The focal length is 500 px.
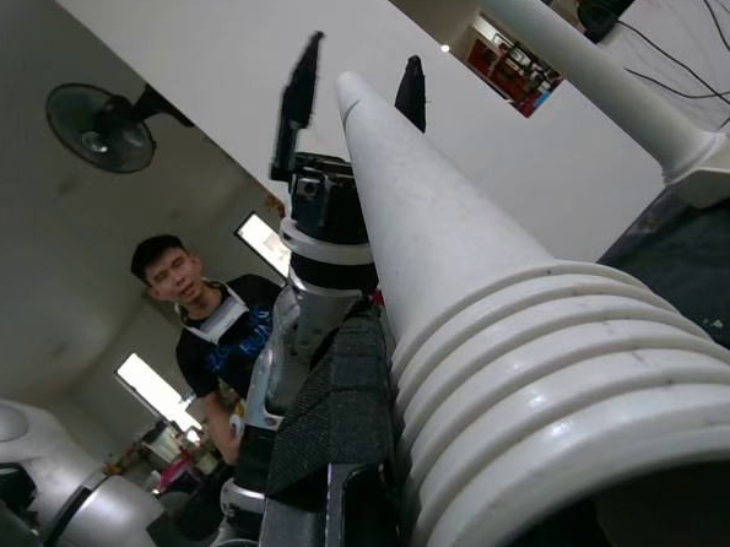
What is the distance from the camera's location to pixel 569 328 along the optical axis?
7.2cm

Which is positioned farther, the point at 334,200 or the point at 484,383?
the point at 334,200

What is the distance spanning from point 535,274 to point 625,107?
469 millimetres

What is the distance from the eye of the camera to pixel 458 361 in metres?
0.07

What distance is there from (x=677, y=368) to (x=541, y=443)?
0.88 inches

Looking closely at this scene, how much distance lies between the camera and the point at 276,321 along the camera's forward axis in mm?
309

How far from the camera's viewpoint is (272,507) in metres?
0.07

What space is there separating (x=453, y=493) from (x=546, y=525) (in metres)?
0.01

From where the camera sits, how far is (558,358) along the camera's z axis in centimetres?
6.9

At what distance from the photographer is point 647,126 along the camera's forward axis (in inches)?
17.79

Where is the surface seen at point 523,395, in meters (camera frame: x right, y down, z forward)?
(0.021, 0.017, 0.067)

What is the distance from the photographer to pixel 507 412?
0.219ft

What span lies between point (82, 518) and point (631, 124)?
0.54 m

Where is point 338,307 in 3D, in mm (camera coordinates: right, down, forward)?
(-16, 19, 284)

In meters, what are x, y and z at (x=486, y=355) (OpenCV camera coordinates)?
(0.017, 0.011, 0.070)

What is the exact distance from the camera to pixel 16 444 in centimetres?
32.5

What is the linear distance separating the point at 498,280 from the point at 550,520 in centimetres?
3.2

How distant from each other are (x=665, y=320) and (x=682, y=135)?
0.46 metres

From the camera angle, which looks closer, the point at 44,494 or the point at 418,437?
the point at 418,437

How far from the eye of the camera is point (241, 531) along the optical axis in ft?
1.08

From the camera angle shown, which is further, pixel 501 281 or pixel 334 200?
pixel 334 200
